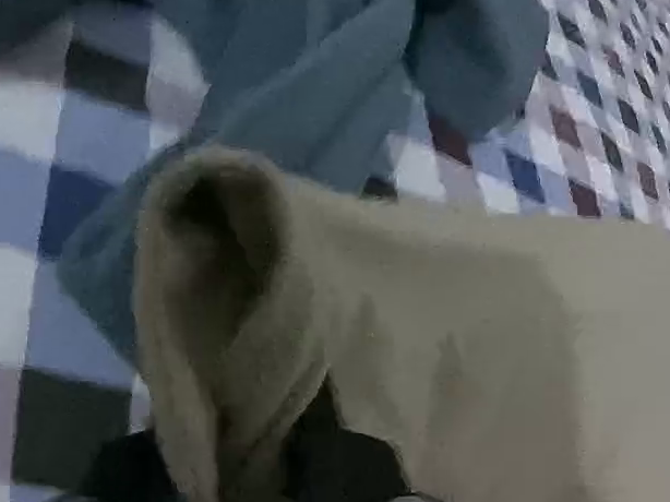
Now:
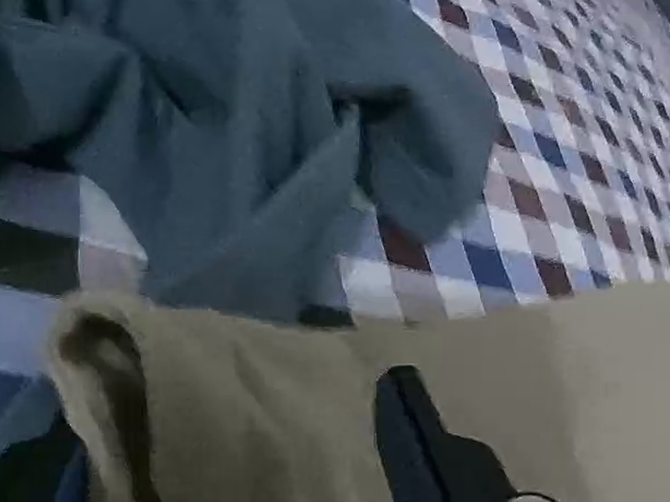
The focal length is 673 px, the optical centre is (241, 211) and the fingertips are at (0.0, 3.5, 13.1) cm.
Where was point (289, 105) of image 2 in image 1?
out of view
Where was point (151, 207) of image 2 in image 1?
[216, 48]
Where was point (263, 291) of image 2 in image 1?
[314, 144]
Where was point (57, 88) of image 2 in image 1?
out of view
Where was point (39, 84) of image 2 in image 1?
out of view
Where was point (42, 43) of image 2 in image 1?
out of view
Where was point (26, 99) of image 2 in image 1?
out of view
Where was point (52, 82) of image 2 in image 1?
out of view
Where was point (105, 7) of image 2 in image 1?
out of view
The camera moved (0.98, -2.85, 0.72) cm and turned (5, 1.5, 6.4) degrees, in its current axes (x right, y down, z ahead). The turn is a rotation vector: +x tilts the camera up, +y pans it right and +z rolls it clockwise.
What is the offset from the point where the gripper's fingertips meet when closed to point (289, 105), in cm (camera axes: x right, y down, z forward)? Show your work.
In image 1: out of view, so can't triangulate
Depth by eye: about 18.6 cm
Right of the camera = (x - centre x) * depth / focal length = (289 - 241) * 18.6 / 673 = 1.3 cm
Down from the camera = (y - centre y) * depth / focal length = (105 - 211) * 18.6 / 673 = -2.9 cm
Offset = (right, down, depth) - fingertips = (1.3, -2.9, 18.6) - (0.0, 3.5, 13.1) = (1.3, -6.4, 5.5) cm
Between the fingers? no
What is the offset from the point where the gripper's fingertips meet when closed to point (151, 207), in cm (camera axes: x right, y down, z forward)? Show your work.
In image 1: (216, 48)
Lens distortion: small
With the camera's turn undone = (216, 48) rotated by (-5, -1.5, -6.4) degrees = (184, 113)
Disparity in y = 113 - 207 = -94 px
Pixels from centre = 113 - 211 = -98 px
Depth = (focal length * move down - pixels from centre * move ahead) / disparity = (673 * (-2.85) - (-98) * 0.72) / (-94) = (-1918.05 - (-70.56)) / (-94) = -1847.49 / (-94) = 19.7 cm
Right of the camera = (x - centre x) * depth / focal length = (151 - 241) * 19.7 / 673 = -2.6 cm
Down from the camera = (y - centre y) * depth / focal length = (207 - 211) * 19.7 / 673 = -0.1 cm
Offset = (right, down, depth) - fingertips = (-2.6, -0.1, 19.7) - (0.0, 3.5, 13.1) = (-2.6, -3.6, 6.6) cm
Between the fingers? no
